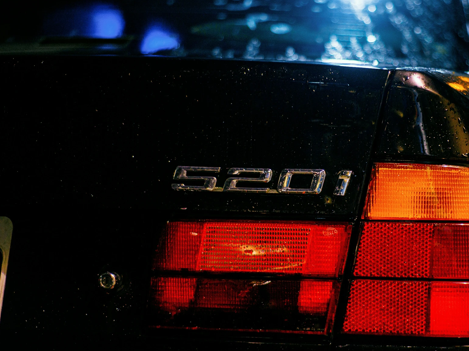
The 520i badge appears at a camera distance of 86 centimeters.
As far as I can tell, the amber turn signal lens located at (438,193) is 87 centimeters from the camera.
The depth of the red brake light lens located at (250,263) is 86 centimeters.
